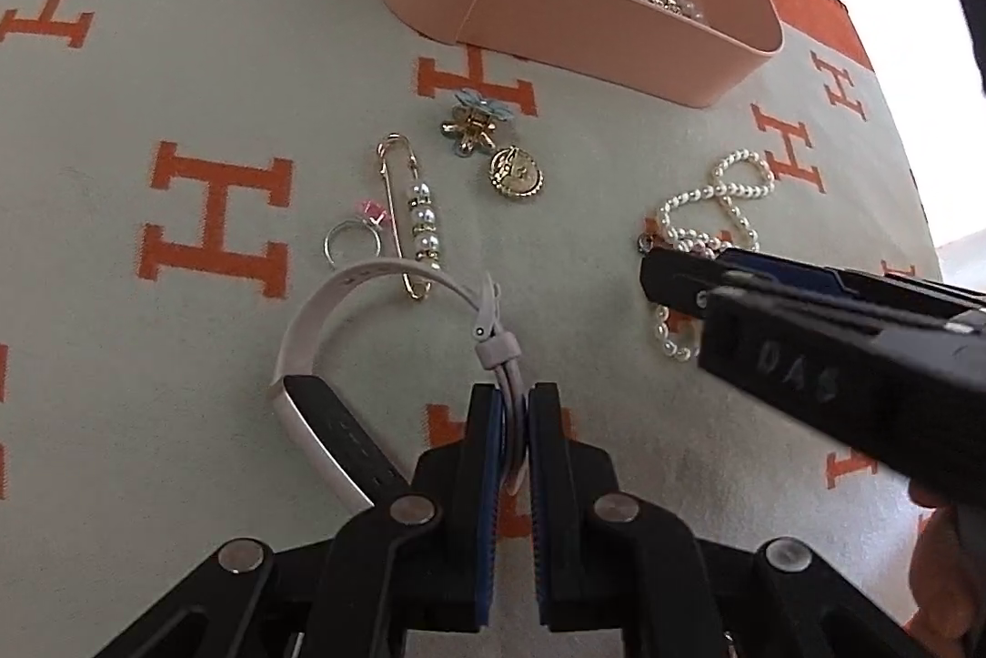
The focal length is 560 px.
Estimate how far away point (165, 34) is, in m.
0.175
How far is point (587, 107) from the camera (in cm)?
24.2
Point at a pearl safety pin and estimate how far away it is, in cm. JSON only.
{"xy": [417, 220], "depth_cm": 19.1}
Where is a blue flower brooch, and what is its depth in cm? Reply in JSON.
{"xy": [477, 125], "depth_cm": 20.7}
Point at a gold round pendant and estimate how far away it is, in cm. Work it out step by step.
Location: (518, 177)
Edges: (501, 148), (527, 200)
Size in the image = √((527 − 501)² + (200 − 148)²) = 58 px
Real size ≈ 2.3 cm
Distance from the camera = focal length × real size / size in the image = 560 × 2.3 / 58 = 22.2 cm
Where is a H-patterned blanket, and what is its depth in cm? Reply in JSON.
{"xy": [75, 184], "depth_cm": 14.5}
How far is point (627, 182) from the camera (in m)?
0.236
